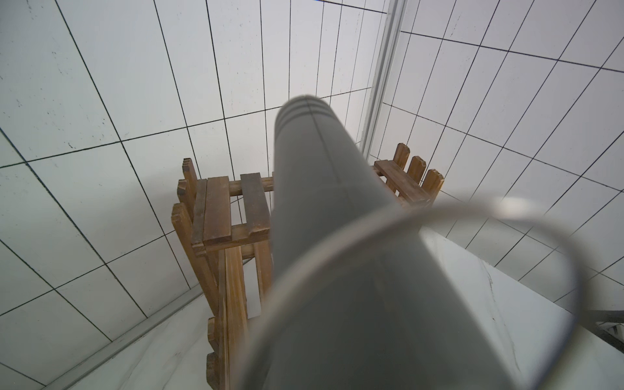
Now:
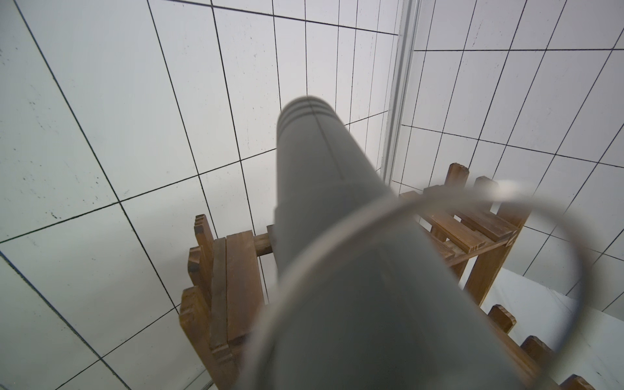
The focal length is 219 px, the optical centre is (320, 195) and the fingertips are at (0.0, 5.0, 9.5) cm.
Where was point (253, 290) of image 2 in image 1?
[224, 215]
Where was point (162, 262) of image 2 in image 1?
[154, 195]
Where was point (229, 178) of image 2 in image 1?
[213, 133]
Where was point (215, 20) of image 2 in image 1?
out of view
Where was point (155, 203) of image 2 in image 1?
[150, 146]
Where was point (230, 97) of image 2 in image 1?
[216, 62]
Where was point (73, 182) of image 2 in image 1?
[85, 121]
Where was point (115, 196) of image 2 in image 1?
[118, 136]
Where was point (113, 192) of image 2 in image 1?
[116, 132]
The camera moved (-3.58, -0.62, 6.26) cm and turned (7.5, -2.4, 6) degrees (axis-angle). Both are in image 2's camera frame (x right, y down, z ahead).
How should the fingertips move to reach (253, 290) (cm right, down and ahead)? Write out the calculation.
In image 1: (224, 215)
Lens distortion: small, but non-square pixels can throw off triangulation
Depth ≈ 15.8 cm
Right of the camera ≈ -4.9 cm
Down from the camera ≈ 6.5 cm
Offset = (right, down, depth) - fingertips = (-4.9, 6.5, 15.8) - (0.0, 5.0, 9.5) = (-4.9, 1.5, 6.3) cm
Would closing now pinch that exact spot? no
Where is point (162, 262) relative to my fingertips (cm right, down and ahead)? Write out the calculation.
In image 1: (154, 195)
Lens distortion: small, but non-square pixels can throw off triangulation
Depth ≈ 24.7 cm
Right of the camera ≈ -18.0 cm
Down from the camera ≈ 7.1 cm
Offset = (right, down, depth) - fingertips = (-18.0, 7.1, 24.7) - (0.0, 5.0, 9.5) = (-18.0, 2.1, 15.2) cm
Would closing now pinch that exact spot? no
